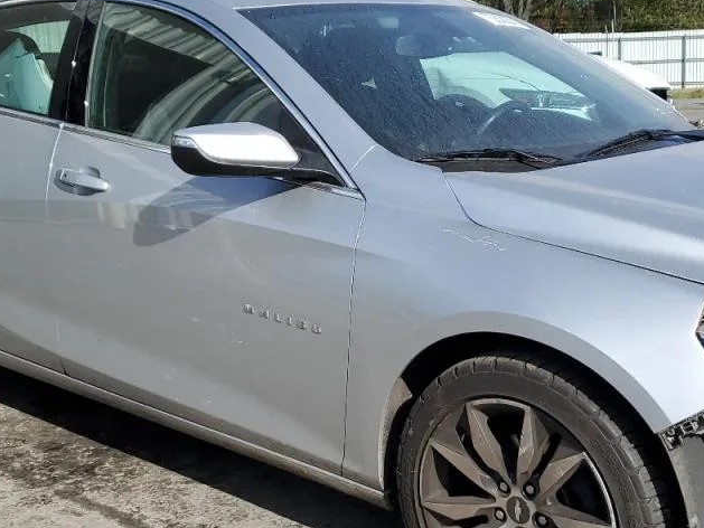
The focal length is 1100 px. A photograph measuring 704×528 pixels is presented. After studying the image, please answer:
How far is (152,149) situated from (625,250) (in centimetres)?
160

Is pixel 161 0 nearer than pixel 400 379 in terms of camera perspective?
No

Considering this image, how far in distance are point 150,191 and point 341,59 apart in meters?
0.70

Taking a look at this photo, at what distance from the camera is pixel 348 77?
3.25 meters

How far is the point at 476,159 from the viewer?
2990 mm

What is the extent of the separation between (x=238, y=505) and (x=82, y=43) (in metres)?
1.64

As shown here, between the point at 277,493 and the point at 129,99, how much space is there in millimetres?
1407

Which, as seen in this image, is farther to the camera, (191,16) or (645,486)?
(191,16)

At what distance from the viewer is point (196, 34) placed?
349 centimetres

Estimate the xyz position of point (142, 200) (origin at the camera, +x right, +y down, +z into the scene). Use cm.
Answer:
(-63, -19, 341)

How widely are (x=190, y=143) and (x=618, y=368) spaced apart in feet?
4.07

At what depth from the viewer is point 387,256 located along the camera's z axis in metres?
2.81

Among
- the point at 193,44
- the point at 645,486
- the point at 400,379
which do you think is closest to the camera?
the point at 645,486

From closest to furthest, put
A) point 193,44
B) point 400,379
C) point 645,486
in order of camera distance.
point 645,486 < point 400,379 < point 193,44

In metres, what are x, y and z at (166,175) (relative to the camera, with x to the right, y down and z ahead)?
(-0.56, -0.27, 3.38)

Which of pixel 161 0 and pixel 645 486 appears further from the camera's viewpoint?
pixel 161 0

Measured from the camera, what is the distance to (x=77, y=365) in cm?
378

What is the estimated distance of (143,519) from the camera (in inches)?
142

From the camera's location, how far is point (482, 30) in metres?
3.97

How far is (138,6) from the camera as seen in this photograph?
3.71 m

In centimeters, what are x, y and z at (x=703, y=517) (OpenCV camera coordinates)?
(78, 57, 238)

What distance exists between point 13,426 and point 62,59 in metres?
1.53

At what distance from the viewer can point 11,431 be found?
4.45m
